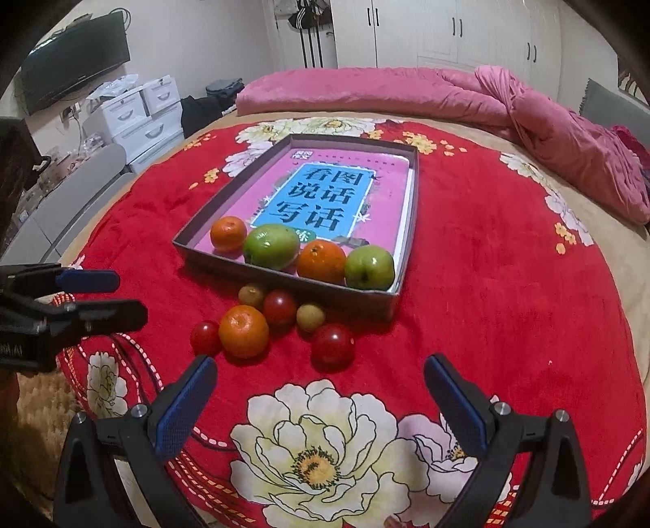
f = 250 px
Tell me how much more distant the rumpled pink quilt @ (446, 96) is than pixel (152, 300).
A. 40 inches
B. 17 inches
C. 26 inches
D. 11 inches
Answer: D
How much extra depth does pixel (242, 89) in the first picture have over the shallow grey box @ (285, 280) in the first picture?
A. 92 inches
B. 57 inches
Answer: B
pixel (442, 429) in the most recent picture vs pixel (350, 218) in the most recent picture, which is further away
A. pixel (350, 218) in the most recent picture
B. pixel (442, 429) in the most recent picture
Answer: A
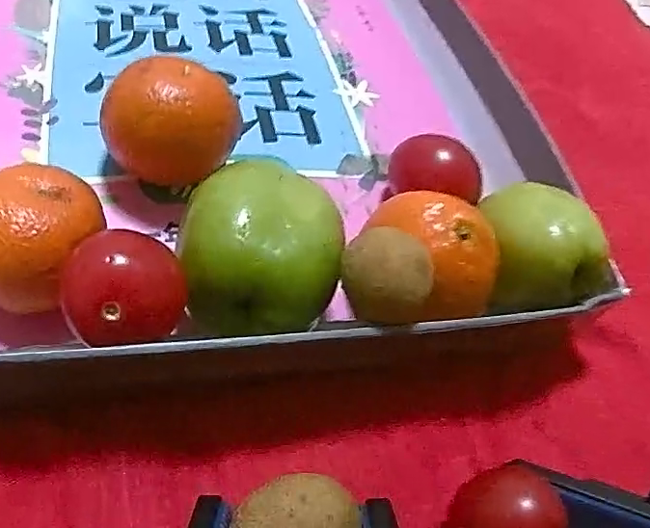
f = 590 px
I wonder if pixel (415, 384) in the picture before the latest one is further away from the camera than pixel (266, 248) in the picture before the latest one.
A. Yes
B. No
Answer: B
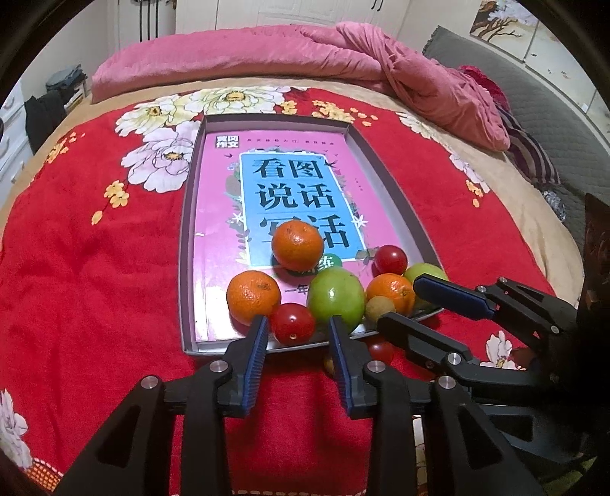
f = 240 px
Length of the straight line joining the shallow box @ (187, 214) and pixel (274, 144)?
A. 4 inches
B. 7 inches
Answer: B
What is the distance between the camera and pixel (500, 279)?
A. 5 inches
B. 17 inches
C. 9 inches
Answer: A
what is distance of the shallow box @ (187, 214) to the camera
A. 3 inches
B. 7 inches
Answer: B
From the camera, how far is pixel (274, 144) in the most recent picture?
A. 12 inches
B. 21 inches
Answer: A
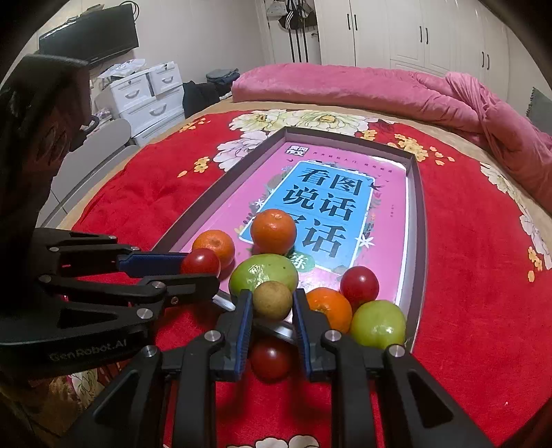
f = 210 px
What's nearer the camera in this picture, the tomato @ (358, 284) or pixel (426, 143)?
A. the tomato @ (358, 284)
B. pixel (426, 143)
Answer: A
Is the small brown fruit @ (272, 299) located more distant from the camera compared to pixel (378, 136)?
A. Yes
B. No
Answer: B
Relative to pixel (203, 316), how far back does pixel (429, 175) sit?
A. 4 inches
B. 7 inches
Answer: A
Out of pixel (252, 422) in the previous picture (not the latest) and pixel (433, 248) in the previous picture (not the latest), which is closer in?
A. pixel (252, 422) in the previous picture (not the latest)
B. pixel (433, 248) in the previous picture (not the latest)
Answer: A
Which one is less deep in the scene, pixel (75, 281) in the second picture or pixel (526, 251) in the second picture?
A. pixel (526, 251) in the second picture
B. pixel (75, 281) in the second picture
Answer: B
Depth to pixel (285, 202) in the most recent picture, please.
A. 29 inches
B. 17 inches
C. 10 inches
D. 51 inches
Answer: C
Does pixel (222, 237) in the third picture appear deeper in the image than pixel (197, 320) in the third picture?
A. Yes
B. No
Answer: A
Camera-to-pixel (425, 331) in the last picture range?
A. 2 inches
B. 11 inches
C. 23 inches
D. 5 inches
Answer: D
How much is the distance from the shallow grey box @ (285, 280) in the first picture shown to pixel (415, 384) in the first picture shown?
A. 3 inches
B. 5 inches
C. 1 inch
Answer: B
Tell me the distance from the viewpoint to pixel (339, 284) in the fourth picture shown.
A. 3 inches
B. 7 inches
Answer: B
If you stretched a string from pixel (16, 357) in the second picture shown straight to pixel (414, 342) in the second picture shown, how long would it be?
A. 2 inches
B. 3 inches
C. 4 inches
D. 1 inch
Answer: C
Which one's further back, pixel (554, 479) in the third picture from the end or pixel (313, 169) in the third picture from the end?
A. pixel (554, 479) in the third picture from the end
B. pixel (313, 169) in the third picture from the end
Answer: B
